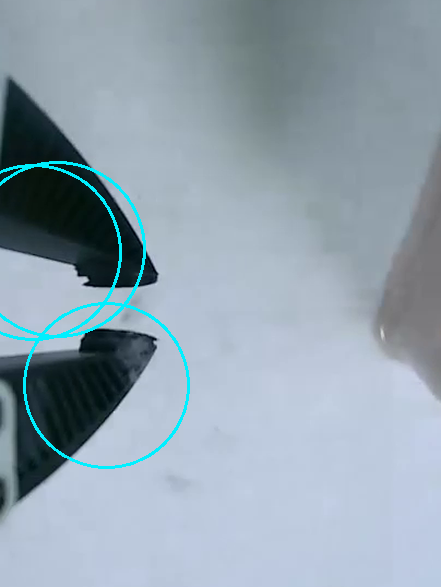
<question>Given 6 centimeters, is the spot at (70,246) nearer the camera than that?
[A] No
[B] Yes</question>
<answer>A</answer>
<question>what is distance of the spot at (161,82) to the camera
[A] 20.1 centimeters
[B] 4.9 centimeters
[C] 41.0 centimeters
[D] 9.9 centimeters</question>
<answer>A</answer>
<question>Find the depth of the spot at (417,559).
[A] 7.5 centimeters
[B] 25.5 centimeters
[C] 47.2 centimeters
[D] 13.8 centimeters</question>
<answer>B</answer>
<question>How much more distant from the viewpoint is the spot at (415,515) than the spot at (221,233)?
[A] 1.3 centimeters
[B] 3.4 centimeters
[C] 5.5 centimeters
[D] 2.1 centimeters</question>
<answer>B</answer>
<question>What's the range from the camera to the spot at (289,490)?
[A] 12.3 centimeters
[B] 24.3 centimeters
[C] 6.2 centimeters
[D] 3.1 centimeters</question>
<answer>B</answer>
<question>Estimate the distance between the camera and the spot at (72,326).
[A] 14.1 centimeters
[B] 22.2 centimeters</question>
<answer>B</answer>
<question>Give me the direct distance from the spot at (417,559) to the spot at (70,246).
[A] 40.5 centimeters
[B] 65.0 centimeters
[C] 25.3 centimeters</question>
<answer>C</answer>
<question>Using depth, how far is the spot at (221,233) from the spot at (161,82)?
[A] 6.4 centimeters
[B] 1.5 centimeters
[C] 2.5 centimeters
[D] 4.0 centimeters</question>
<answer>A</answer>
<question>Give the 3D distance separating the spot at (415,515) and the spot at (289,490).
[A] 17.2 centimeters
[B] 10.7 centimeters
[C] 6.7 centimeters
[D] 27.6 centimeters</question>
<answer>C</answer>
